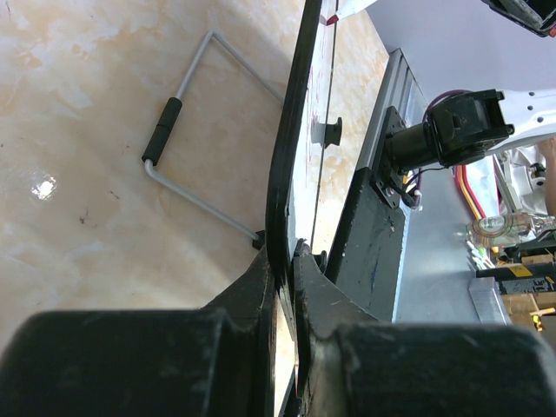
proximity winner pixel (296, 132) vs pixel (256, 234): pixel (296, 132)
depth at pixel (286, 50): 37.5 cm
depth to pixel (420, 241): 56.0 cm
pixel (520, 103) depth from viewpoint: 41.7 cm
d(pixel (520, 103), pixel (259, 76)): 33.2 cm
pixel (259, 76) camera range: 32.5 cm
